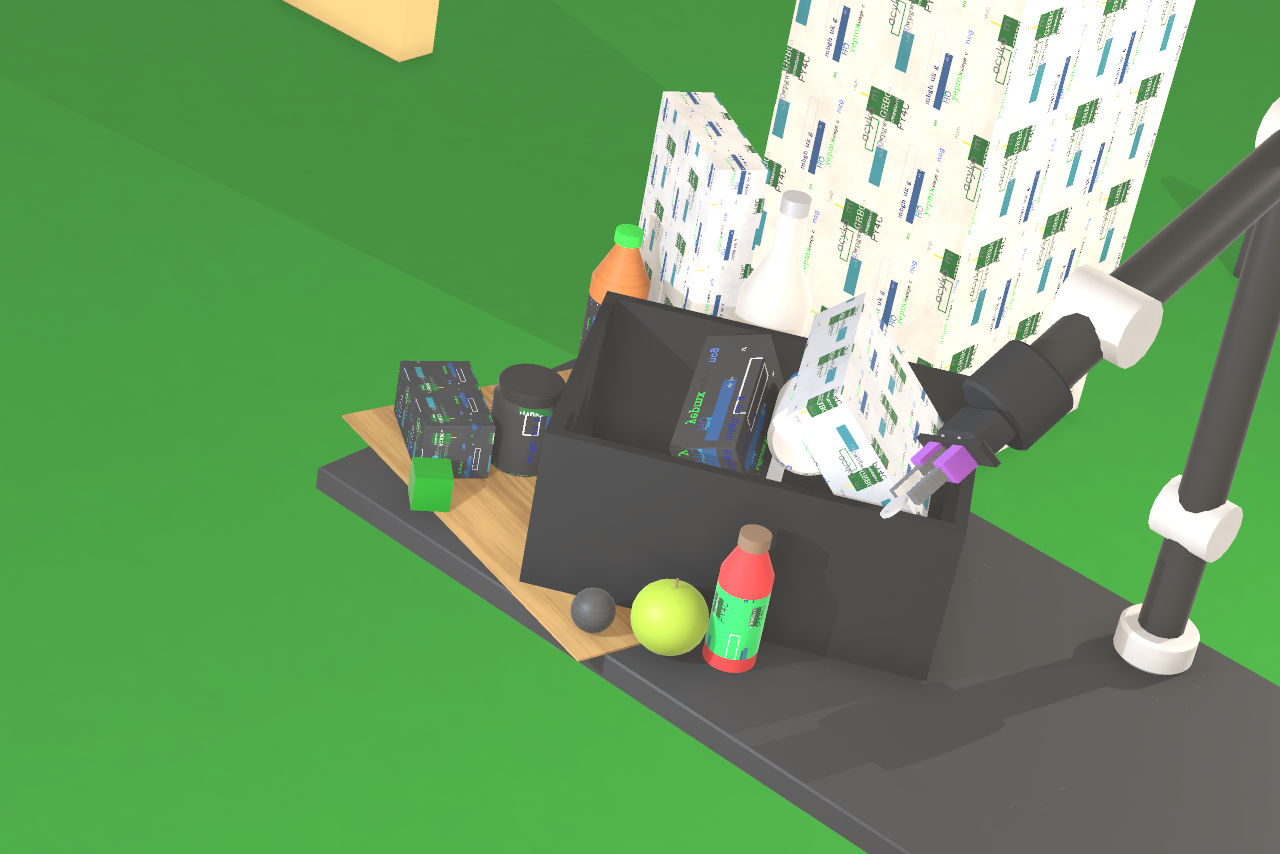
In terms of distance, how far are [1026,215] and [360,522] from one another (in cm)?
117.8

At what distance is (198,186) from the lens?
4.956 m

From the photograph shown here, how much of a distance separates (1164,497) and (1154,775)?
0.268 metres

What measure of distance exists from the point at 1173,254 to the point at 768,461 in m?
0.595

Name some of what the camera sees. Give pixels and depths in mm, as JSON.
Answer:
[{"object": "block", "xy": [430, 484], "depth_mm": 2580}, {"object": "jar", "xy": [523, 416], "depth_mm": 2635}]

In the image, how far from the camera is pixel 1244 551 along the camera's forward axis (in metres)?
4.440

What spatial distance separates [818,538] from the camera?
7.981 ft

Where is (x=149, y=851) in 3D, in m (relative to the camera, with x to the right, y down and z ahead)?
(-0.630, 0.545, 3.364)

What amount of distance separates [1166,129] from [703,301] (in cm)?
348.0

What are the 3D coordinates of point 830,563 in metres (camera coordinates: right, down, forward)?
(0.178, 0.127, 2.443)

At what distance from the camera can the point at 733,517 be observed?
8.001 feet

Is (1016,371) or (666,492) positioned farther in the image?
(666,492)

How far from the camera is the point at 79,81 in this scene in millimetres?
5260

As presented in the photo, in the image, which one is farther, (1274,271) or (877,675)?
(877,675)

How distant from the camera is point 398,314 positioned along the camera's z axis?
4.662 meters

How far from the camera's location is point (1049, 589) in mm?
2664

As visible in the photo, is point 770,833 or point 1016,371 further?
point 770,833

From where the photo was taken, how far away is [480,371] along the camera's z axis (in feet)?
14.889
